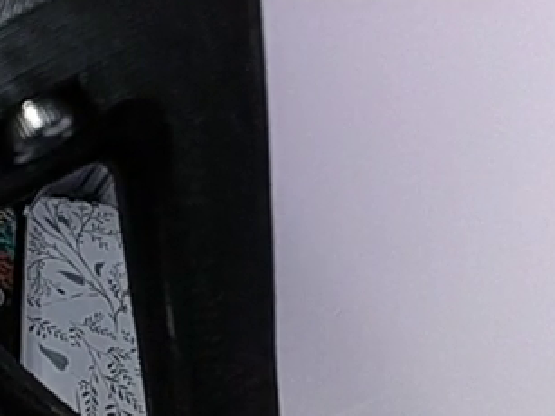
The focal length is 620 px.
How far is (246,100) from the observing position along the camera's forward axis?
0.179ft

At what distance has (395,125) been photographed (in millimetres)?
589

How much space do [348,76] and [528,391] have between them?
35.0cm

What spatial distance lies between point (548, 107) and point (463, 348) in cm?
22.4

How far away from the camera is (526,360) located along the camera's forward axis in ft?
1.634

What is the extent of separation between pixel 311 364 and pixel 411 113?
265mm

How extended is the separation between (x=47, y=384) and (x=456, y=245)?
379 millimetres

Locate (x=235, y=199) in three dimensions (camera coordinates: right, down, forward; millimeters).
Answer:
(-4, -1, 57)

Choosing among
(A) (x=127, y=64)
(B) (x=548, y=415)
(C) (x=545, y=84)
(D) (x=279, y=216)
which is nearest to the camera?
(A) (x=127, y=64)

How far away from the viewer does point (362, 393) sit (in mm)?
576

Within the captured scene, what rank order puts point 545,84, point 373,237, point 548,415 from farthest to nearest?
point 373,237, point 545,84, point 548,415

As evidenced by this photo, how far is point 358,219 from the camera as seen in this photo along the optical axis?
600 mm

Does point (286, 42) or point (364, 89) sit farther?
point (286, 42)

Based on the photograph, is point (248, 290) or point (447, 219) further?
point (447, 219)

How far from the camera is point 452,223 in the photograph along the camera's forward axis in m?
0.550

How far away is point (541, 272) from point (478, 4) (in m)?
0.253

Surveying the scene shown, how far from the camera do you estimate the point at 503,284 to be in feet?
1.700

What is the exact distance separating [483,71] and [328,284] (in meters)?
0.255

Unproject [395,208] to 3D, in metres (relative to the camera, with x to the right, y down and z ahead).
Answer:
(0.112, 0.001, 0.582)

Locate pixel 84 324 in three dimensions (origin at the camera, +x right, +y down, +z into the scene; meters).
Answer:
(-0.185, 0.114, 0.567)

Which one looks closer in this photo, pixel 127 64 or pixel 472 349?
pixel 127 64

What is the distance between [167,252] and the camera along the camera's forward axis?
57 mm

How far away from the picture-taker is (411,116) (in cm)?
58.1
